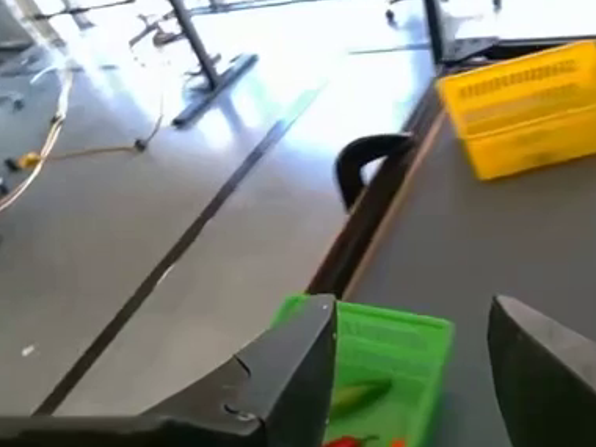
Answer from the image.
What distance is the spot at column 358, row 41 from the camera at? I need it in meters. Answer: 2.94m
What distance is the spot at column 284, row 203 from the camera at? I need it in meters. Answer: 2.02m
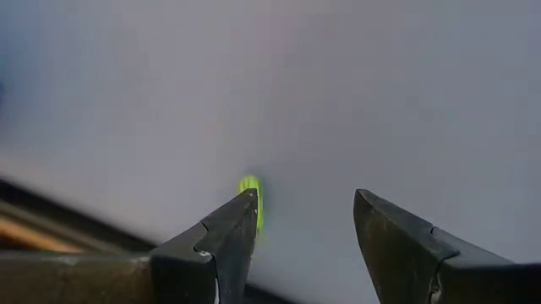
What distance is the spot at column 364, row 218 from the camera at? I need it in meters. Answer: 0.09m
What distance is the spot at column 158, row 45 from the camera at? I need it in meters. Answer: 0.17m
